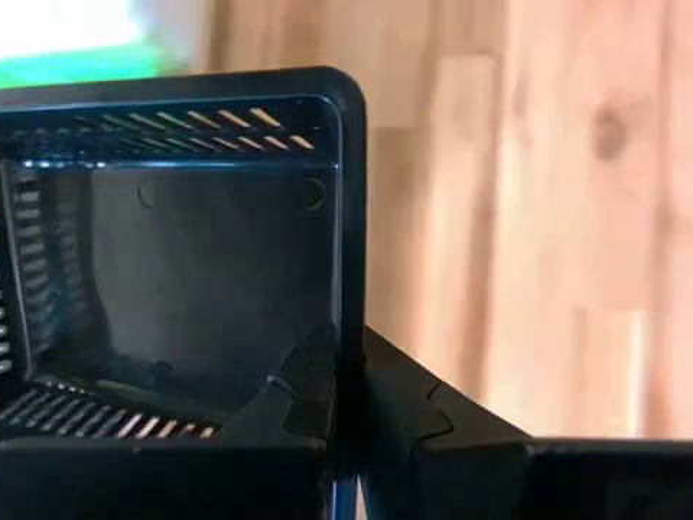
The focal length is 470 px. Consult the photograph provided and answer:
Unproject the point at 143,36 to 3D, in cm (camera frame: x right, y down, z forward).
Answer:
(-12.8, -14.0, 28.3)

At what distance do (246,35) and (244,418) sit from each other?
1.260 ft

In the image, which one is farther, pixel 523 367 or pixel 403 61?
pixel 403 61

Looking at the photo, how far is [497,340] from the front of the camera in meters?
0.315

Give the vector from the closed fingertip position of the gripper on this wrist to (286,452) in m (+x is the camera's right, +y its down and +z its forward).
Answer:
(-0.005, -0.006, -0.076)

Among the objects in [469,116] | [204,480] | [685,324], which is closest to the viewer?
[204,480]

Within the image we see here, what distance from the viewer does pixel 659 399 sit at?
291 mm

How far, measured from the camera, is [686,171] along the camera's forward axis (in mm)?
300

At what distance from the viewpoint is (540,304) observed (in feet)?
1.020

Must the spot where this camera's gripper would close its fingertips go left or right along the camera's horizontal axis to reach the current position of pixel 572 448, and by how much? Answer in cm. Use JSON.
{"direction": "right", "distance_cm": 1.7}

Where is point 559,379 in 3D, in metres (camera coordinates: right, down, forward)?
(0.133, 0.075, 0.304)

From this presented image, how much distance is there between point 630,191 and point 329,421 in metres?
0.308

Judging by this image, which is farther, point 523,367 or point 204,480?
point 523,367

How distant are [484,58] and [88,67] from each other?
27.0cm

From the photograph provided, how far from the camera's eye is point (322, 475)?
0.035 meters

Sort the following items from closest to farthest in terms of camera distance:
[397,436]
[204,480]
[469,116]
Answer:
[204,480] → [397,436] → [469,116]

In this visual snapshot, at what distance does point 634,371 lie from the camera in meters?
0.296

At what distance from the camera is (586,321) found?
30.4cm

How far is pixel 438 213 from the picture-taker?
331 mm

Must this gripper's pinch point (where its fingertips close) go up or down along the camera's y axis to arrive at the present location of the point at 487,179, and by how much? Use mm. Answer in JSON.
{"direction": "up", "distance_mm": 74}

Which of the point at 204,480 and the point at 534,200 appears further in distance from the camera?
the point at 534,200

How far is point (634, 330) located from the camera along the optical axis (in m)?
0.298

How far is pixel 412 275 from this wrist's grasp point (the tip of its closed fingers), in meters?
0.225

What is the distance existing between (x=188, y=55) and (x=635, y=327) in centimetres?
34.5

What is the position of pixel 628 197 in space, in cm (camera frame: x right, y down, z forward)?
(17.5, -3.9, 30.6)

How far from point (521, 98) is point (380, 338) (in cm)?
28.4

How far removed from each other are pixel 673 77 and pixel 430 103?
0.146m
